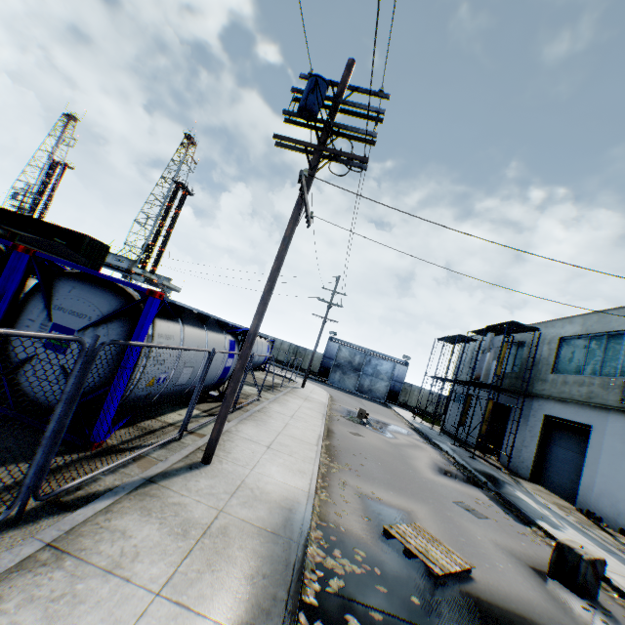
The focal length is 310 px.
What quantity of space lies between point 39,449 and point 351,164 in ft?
24.8

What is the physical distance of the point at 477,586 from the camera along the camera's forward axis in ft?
18.9

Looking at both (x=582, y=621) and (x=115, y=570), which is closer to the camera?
(x=115, y=570)

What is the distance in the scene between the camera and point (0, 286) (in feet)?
20.1

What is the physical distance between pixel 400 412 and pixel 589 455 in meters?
20.1

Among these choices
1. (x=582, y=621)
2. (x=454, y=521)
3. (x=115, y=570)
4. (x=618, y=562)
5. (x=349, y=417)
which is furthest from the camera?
(x=349, y=417)

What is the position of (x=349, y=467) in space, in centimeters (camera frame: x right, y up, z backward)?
(118, -500, -1010)

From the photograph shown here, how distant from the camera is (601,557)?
22.9 feet

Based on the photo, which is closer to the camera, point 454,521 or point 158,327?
point 158,327

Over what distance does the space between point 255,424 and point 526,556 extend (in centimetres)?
817

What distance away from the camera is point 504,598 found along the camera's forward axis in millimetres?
5688

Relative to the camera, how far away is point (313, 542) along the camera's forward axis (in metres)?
5.35

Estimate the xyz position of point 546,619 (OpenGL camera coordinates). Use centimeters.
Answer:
(409, -537, -547)

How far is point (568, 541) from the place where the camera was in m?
7.30

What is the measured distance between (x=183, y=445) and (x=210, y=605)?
13.4 feet

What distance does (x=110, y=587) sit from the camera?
3.13 metres

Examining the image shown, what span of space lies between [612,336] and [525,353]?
660cm

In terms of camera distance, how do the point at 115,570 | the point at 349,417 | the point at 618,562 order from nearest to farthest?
the point at 115,570 < the point at 618,562 < the point at 349,417

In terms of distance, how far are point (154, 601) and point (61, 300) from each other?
542 cm

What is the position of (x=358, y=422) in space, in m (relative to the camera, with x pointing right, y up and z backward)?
(2.89, -6.86, -19.50)

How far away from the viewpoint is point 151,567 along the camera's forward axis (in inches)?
139

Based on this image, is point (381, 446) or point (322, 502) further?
point (381, 446)

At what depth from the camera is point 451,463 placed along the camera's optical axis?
54.3 feet
